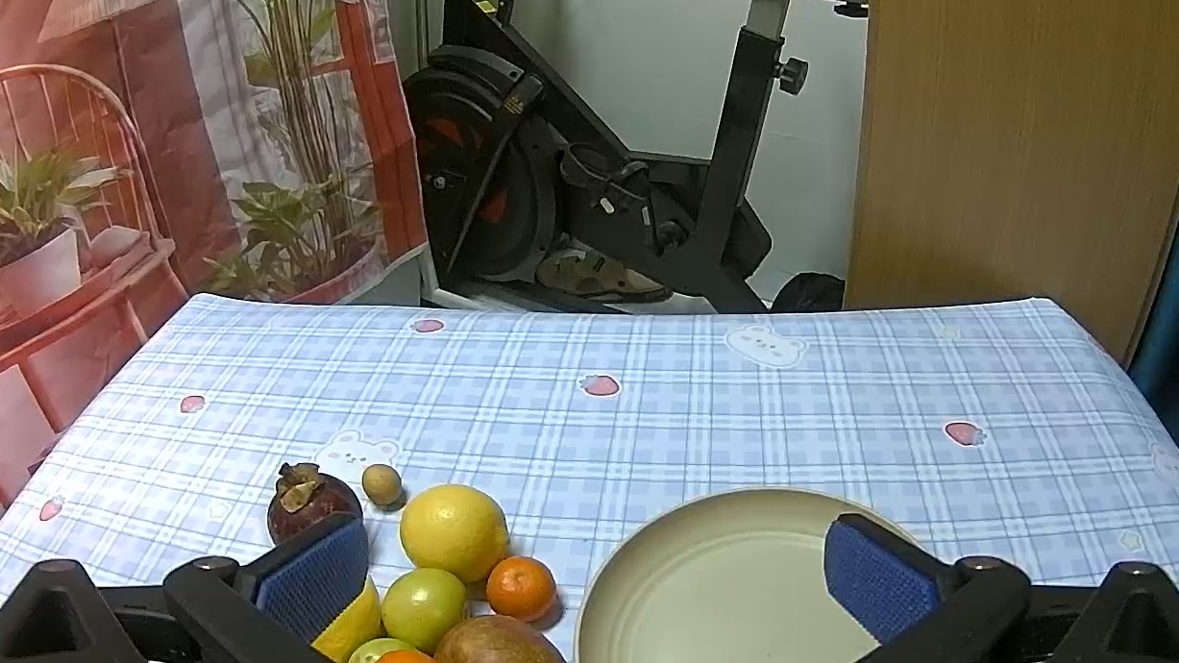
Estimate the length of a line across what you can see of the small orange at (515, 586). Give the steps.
True size ≈ 3.9 cm
Edges: (487, 577), (561, 600)
Size in the image = sqrt((561 - 487)^2 + (600 - 577)^2) = 77 px
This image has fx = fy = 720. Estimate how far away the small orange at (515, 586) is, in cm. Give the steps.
Depth = focal length * true size / size in the image = 720 * 3.9 / 77 = 36.5 cm
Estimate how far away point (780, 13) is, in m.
0.91
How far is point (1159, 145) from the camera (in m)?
0.45
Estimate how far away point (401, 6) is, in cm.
143.4
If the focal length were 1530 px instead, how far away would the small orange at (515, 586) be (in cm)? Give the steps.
Depth = focal length * true size / size in the image = 1530 * 3.9 / 77 = 77.5 cm
